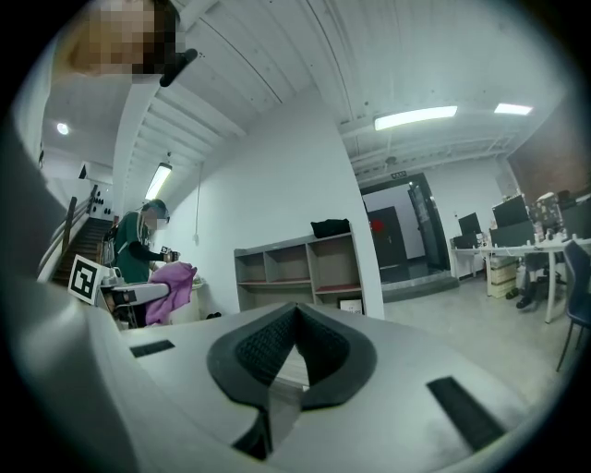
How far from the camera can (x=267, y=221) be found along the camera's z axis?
1.11 metres

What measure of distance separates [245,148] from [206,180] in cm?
83.7

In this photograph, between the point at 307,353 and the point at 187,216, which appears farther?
the point at 187,216

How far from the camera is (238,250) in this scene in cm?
108.4

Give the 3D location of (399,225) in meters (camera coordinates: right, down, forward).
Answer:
(2.837, -0.184, 3.278)

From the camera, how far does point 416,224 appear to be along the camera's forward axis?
10.090ft

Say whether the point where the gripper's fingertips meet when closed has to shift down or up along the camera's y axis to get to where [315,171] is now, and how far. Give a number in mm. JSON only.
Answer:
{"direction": "up", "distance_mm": 504}

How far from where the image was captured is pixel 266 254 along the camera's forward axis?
923 mm

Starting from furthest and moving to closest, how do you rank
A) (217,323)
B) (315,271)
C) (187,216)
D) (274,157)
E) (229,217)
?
(187,216) > (229,217) > (274,157) > (315,271) > (217,323)

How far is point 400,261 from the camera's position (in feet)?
10.28

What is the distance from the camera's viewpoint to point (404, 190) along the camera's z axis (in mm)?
3262

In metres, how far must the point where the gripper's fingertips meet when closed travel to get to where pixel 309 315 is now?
0.03

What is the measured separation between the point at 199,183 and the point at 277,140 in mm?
1512

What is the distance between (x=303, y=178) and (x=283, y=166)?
0.24 metres

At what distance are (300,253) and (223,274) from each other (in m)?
0.91

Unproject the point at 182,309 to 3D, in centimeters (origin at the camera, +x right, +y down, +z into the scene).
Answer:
(-105.5, 72.3, 98.6)

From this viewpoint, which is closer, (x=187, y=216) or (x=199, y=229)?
(x=199, y=229)

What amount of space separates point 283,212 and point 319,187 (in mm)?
323

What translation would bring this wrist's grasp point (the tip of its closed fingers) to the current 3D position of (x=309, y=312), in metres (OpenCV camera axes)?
(0.017, 0.003, -0.018)

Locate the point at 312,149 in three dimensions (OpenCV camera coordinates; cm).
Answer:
(13.7, -66.4, 100.5)

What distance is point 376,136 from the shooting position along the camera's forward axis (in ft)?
5.86

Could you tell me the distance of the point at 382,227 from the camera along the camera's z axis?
136.92 inches

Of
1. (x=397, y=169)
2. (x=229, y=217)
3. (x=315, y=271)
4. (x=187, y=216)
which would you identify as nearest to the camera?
(x=315, y=271)

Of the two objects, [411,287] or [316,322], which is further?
[411,287]

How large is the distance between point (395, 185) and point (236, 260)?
3.96 meters

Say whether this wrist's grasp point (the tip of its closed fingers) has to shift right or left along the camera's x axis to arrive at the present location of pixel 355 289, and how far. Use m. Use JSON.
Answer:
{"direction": "right", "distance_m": 0.312}

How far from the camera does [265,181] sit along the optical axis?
1.19 meters
